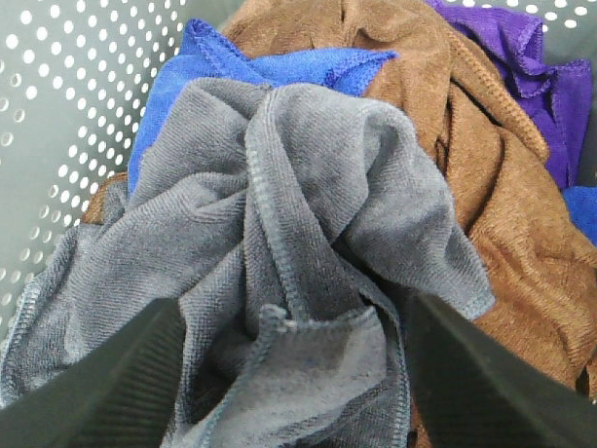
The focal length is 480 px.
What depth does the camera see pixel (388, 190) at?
18.9 cm
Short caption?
Crumpled cloths in a perforated bin
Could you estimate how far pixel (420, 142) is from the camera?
22.4 cm
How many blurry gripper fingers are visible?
There are two blurry gripper fingers.
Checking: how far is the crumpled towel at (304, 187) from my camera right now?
18.5 cm
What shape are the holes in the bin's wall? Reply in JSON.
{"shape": "round"}
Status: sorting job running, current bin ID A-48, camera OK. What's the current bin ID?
A-48
